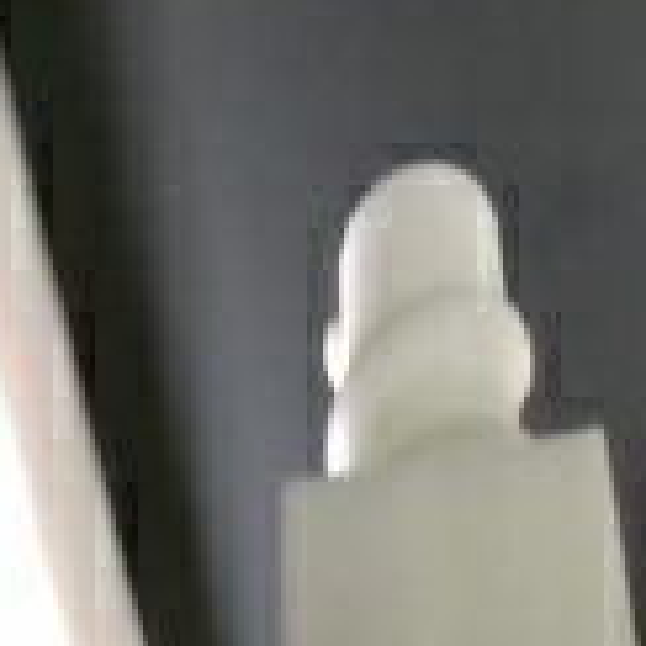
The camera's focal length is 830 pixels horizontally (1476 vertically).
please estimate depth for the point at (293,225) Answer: 18.5 centimeters
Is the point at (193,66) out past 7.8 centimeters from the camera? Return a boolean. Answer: true
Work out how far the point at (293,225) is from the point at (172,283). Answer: 2.8 centimeters
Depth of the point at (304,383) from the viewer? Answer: 19.2 centimeters
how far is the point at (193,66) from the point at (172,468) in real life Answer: 5.4 centimeters
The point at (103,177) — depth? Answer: 18.5 centimeters
